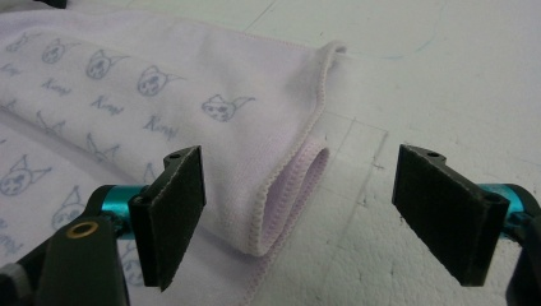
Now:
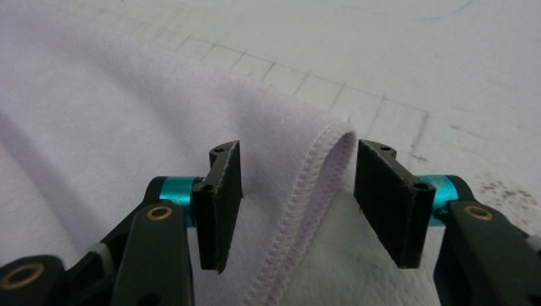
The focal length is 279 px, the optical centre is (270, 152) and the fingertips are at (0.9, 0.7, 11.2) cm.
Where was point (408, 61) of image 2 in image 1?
[375, 91]
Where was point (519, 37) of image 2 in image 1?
[463, 73]
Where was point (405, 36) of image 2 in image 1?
[373, 71]
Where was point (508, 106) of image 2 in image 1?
[450, 127]
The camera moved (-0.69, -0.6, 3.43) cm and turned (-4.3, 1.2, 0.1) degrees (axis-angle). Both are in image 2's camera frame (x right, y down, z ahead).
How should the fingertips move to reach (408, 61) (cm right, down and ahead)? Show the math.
Match in image 1: (375, 91)
Lens distortion: small
With the camera's turn undone = (375, 91) rotated by (4.3, -1.2, -0.1) degrees = (370, 69)
Parallax in x = 370 - 408 = -38 px
Pixels from centre = 370 - 270 = 100 px
Depth = (focal length * move right - pixels from centre * move ahead) / parallax = (279 * (-0.69) - 100 * 3.43) / (-38) = (-192.51 - 343) / (-38) = -535.51 / (-38) = 14.1 cm
Right of the camera = (x - centre x) * depth / focal length = (408 - 270) * 14.1 / 279 = 7.0 cm
Down from the camera = (y - centre y) * depth / focal length = (61 - 152) * 14.1 / 279 = -4.6 cm
From the fingertips = (right, down, depth) - fingertips = (7.0, -4.6, 14.1) - (0.9, 0.7, 11.2) = (6.1, -5.3, 2.9) cm
Between the fingers? no
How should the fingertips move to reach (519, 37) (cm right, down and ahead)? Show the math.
Match in image 1: (463, 73)
Lens distortion: small
With the camera's turn undone = (463, 73) rotated by (4.3, -1.2, -0.1) degrees = (459, 51)
Parallax in x = 459 - 519 = -60 px
Pixels from centre = 459 - 270 = 189 px
Depth = (focal length * move right - pixels from centre * move ahead) / parallax = (279 * (-0.69) - 189 * 3.43) / (-60) = (-192.51 - 648.27) / (-60) = -840.78 / (-60) = 14.0 cm
Right of the camera ~ 12.7 cm
Down from the camera ~ -5.8 cm
From the fingertips = (right, down, depth) - fingertips = (12.7, -5.8, 14.0) - (0.9, 0.7, 11.2) = (11.8, -6.5, 2.8) cm
Between the fingers? no
